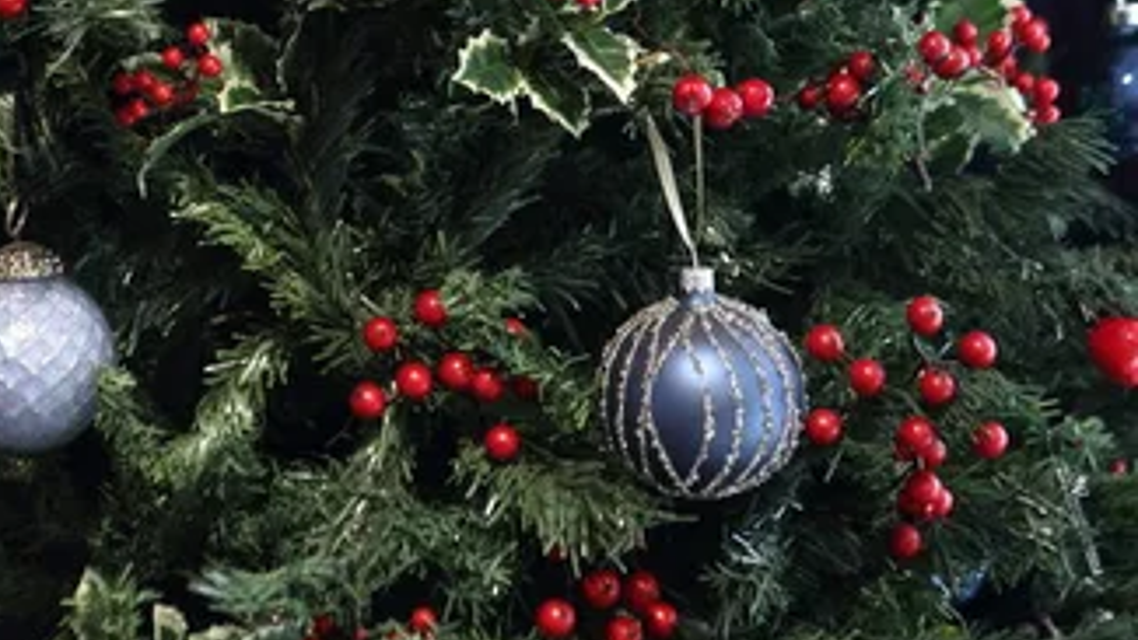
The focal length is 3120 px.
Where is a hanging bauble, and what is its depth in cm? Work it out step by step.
Location: (702, 393)
Edges: (681, 278), (733, 491)
Span in pixels = sqrt((733 - 681)**2 + (491 - 278)**2) = 219 px
Real span ~ 8.3 cm
Depth = focal length * real span / span in pixels = 3120 * 8.3 / 219 = 118.2 cm
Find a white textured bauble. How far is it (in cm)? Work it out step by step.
Location: (19, 354)
Edges: (5, 449), (36, 246)
Span in pixels = sqrt((36 - 5)**2 + (449 - 246)**2) = 205 px
Real span ~ 8.2 cm
Depth = focal length * real span / span in pixels = 3120 * 8.2 / 205 = 124.8 cm
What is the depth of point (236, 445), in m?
1.209
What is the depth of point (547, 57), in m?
1.235
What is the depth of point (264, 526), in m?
1.222
